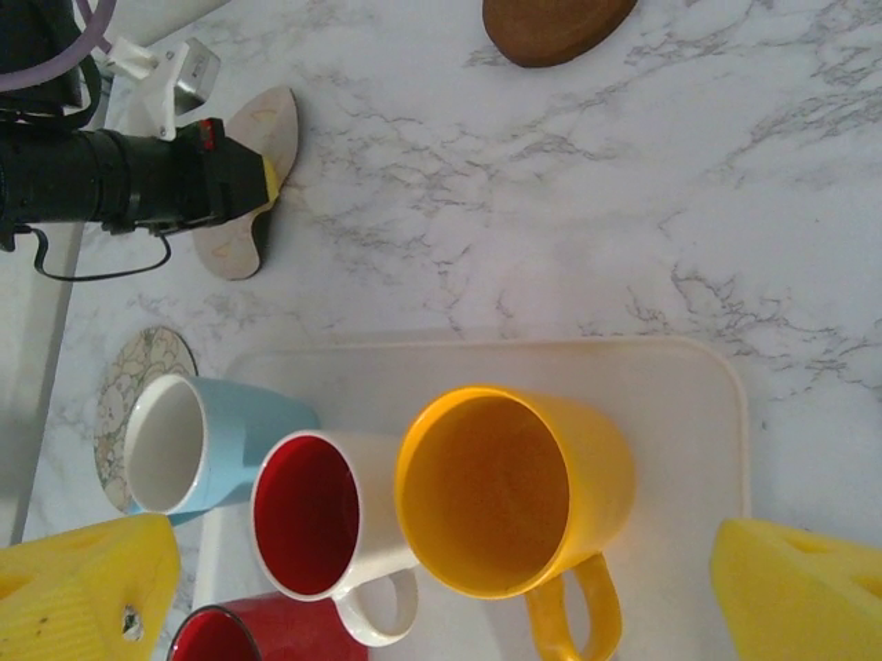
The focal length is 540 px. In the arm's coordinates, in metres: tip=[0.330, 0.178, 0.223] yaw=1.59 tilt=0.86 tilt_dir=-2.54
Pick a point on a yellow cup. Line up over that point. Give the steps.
Yellow cup: at (483, 489)
Where the gripper would land: (673, 500)
Offset right in the picture ≈ -0.088 m
Offset up in the picture ≈ 0.005 m
Picture right, in the arm's axes = (cos(yaw), sin(yaw)) = (cos(1.59), sin(1.59)) = (-0.019, 1.000)
Picture up, in the arm's axes = (-sin(yaw), cos(yaw)) = (-1.000, -0.019)
Move = offset right × picture right + offset up × picture up = -0.088 × (-0.019, 1.000) + 0.005 × (-1.000, -0.019) = (-0.003, -0.088) m
New position = tip + move = (0.330, 0.178) + (-0.003, -0.088) = (0.327, 0.090) m
Distance to move = √((-0.003)² + (-0.088)²) = 0.088 m
Lined up before the move (within 0.02 m)? 0.088 ≥ 0.02, so no
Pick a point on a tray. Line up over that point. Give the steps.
Tray: at (689, 400)
Where the gripper would land: (673, 500)
Offset right in the picture ≈ 0.013 m
Offset up in the picture ≈ 0.047 m
Picture right, in the arm's axes = (cos(yaw), sin(yaw)) = (cos(1.59), sin(1.59)) = (-0.019, 1.000)
Picture up, in the arm's axes = (-sin(yaw), cos(yaw)) = (-1.000, -0.019)
Move = offset right × picture right + offset up × picture up = 0.013 × (-0.019, 1.000) + 0.047 × (-1.000, -0.019) = (-0.047, 0.012) m
New position = tip + move = (0.330, 0.178) + (-0.047, 0.012) = (0.283, 0.190) m
Distance to move = √((-0.047)² + 0.012²) = 0.049 m
Lined up before the move (within 0.02 m)? 0.049 ≥ 0.02, so no
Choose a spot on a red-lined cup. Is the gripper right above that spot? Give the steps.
Red-lined cup: at (310, 530)
Where the gripper would land: (673, 500)
Offset right in the picture ≈ -0.199 m
Offset up in the picture ≈ -0.021 m
Picture right, in the arm's axes = (cos(yaw), sin(yaw)) = (cos(1.59), sin(1.59)) = (-0.019, 1.000)
Picture up, in the arm's axes = (-sin(yaw), cos(yaw)) = (-1.000, -0.019)
Move = offset right × picture right + offset up × picture up = -0.199 × (-0.019, 1.000) + (-0.021) × (-1.000, -0.019) = (0.025, -0.199) m
New position = tip + move = (0.330, 0.178) + (0.025, -0.199) = (0.355, -0.021) m
Distance to move = √(0.025² + (-0.199)²) = 0.201 m
Lined up (within 0.02 m)? 0.201 ≥ 0.02, so no
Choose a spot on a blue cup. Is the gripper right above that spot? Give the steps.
Blue cup: at (207, 441)
Where the gripper would land: (673, 500)
Offset right in the picture ≈ -0.219 m
Offset up in the picture ≈ 0.029 m
Picture right, in the arm's axes = (cos(yaw), sin(yaw)) = (cos(1.59), sin(1.59)) = (-0.019, 1.000)
Picture up, in the arm's axes = (-sin(yaw), cos(yaw)) = (-1.000, -0.019)
Move = offset right × picture right + offset up × picture up = -0.219 × (-0.019, 1.000) + 0.029 × (-1.000, -0.019) = (-0.025, -0.220) m
New position = tip + move = (0.330, 0.178) + (-0.025, -0.220) = (0.305, -0.042) m
Distance to move = √((-0.025)² + (-0.220)²) = 0.221 m
Lined up (within 0.02 m)? 0.221 ≥ 0.02, so no
